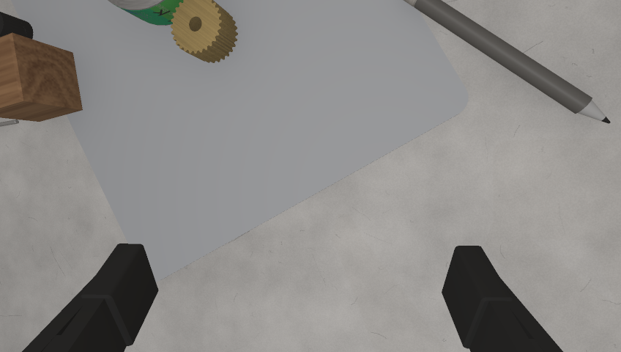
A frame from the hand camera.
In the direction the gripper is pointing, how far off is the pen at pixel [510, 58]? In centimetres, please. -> 12.8 centimetres.
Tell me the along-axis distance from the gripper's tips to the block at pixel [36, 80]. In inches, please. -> 7.0 inches.
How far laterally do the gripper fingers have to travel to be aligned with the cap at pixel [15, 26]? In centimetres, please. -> 23.6 centimetres left.
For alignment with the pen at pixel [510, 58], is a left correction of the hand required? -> No.
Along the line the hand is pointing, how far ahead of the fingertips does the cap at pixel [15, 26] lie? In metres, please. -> 0.229 metres.
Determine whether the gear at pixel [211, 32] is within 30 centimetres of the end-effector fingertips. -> Yes.
